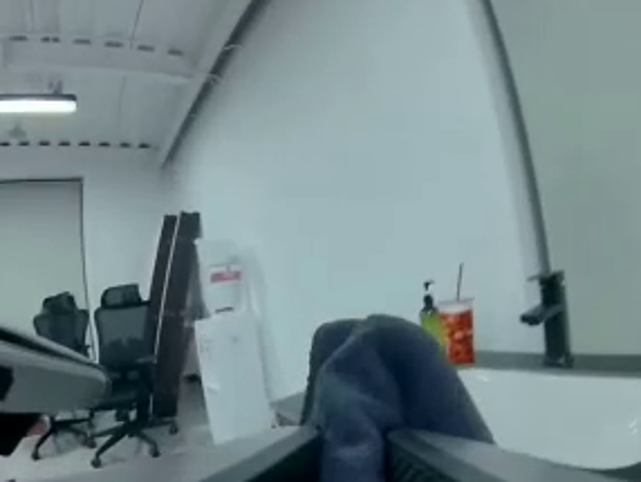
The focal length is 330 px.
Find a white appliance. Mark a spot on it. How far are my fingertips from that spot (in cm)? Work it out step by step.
Where the fingertips would meet: pixel (342, 426), depth ≈ 10.7 cm
White appliance: pixel (227, 339), depth ≈ 175.8 cm
Forward = object depth - fingertip depth = 175.8 - 10.7 = 165.1 cm
Right of the fingertips ≈ -74.5 cm
Down from the fingertips ≈ 33.7 cm
Straight-line distance = sqrt(forward^2 + right^2 + down^2) = sqrt(165.1^2 + (-74.5)^2 + 33.7^2) = 184.2 cm
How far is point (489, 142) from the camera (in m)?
0.816
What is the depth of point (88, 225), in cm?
291.5
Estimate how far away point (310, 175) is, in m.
1.404
